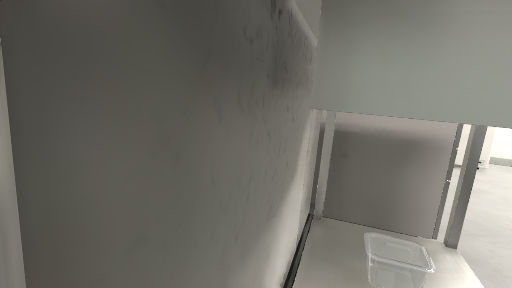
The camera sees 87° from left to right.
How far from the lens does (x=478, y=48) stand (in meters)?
0.27

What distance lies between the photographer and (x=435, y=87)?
29.0cm

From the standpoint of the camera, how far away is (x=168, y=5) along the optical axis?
17.4 centimetres

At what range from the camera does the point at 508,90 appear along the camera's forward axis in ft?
0.89

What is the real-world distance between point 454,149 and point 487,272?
625 mm

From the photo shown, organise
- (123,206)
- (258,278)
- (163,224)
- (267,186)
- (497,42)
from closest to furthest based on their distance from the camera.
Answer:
(123,206) < (163,224) < (497,42) < (267,186) < (258,278)

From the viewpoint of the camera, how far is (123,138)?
15.4 centimetres

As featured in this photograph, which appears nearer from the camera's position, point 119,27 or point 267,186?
point 119,27

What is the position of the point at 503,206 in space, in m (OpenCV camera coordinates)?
(1.893, 0.478, 2.075)

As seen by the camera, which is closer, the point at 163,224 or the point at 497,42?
the point at 163,224

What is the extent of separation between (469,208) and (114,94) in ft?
8.22

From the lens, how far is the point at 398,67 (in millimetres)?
298

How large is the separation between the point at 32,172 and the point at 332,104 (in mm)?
289

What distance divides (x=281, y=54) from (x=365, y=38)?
0.589 ft

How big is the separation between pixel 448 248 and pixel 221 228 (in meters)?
1.08

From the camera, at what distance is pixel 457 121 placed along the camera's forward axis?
0.29 m

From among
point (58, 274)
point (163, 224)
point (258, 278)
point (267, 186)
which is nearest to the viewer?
point (58, 274)

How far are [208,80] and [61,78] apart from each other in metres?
0.13

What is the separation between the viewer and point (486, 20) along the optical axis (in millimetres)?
267

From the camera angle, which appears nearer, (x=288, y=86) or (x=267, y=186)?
(x=267, y=186)

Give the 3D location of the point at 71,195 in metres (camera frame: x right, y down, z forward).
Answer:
(-0.087, 0.024, 0.128)

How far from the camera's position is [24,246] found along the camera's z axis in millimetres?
111

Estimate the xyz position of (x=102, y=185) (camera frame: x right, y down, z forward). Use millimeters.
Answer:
(-82, 22, 144)
